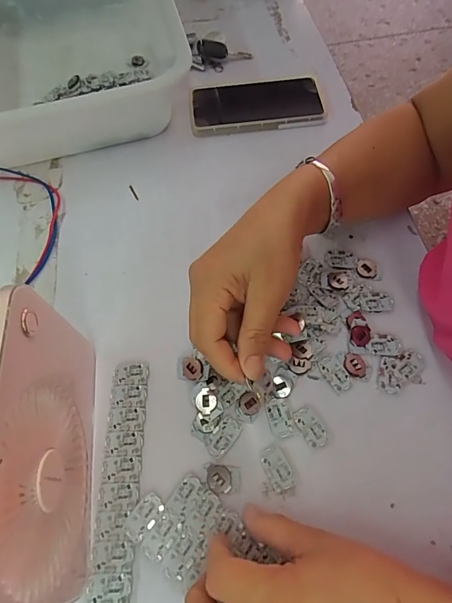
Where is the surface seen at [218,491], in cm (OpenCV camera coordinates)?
(-0.5, 13.9, 29.7)

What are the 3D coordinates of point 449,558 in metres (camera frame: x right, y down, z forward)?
(0.152, 0.172, 0.271)

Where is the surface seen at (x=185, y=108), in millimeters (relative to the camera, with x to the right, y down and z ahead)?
(-52, -249, 484)

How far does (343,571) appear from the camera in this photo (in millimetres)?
211

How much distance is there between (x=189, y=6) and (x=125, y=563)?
71.8cm

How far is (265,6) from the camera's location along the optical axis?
566mm

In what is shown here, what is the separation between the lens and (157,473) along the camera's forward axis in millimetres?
305

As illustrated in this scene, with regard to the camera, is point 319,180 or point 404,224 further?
point 404,224

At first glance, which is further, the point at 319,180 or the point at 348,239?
the point at 348,239

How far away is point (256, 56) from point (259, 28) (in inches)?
2.39

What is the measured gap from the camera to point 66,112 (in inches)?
14.32

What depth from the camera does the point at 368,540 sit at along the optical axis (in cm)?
28.2

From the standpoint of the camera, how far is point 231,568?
229 millimetres

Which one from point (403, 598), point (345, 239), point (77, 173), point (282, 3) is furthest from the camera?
point (282, 3)

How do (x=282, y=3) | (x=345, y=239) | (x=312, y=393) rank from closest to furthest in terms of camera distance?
1. (x=312, y=393)
2. (x=345, y=239)
3. (x=282, y=3)

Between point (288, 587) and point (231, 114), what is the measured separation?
0.448 m

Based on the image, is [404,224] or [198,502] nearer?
[198,502]

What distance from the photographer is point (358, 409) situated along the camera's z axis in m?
0.318

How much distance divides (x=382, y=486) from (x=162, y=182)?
0.364 metres

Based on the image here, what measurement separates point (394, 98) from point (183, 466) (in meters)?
1.709

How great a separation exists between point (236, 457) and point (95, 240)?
0.840 ft

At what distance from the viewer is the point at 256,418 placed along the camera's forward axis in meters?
0.317

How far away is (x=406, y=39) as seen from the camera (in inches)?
64.65
